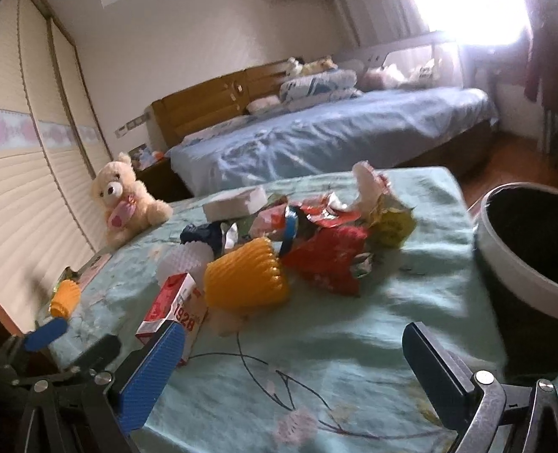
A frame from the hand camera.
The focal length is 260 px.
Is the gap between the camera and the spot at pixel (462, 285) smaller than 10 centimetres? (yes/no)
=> No.
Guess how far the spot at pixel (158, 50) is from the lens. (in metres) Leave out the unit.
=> 2.071
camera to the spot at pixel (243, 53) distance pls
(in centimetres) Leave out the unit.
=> 246.0
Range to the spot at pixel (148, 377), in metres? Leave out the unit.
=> 0.072
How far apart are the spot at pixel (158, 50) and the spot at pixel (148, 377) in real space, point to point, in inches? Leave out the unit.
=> 119.7
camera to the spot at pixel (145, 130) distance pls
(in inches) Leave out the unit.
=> 90.0
